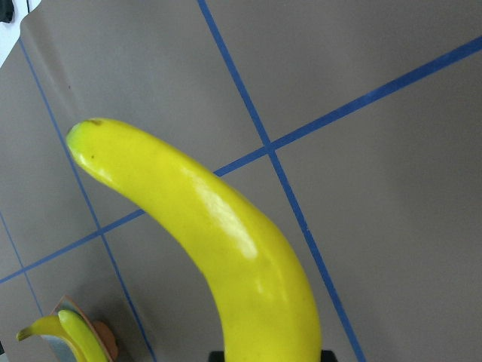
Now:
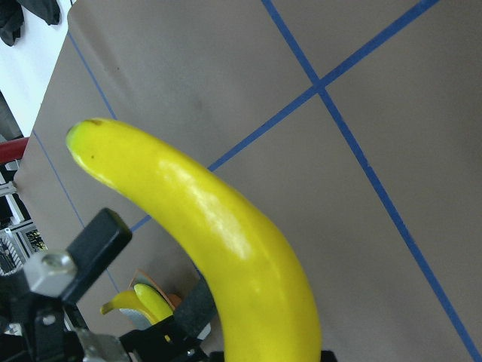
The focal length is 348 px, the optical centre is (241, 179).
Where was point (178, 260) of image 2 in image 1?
[110, 289]
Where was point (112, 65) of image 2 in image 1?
[63, 81]
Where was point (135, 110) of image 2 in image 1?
hidden
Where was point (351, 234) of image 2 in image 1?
hidden
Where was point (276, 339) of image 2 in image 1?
moved
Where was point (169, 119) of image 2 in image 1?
hidden
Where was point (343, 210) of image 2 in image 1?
hidden
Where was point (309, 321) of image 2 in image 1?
on the gripper
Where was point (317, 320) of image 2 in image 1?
on the gripper
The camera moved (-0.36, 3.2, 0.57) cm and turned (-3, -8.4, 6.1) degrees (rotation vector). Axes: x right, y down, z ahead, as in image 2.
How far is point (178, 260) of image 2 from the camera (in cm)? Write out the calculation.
In image 1: (110, 289)
Lens distortion: small
Corrected for the turn = (110, 289) rotated by (3, 8.4, -6.1) degrees = (178, 275)
Shift in y = 275 - 260 = 15 px
Pixels from centre = 275 - 179 = 96 px
Depth = (focal length * move down - pixels from centre * move ahead) / shift = (348 * 3.2 - 96 * 0.57) / 15 = (1113.6 - 54.72) / 15 = 1058.88 / 15 = 70.6 cm
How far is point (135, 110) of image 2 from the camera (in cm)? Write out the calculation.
In image 1: hidden, so can't triangulate
Estimated depth ~ 63.2 cm
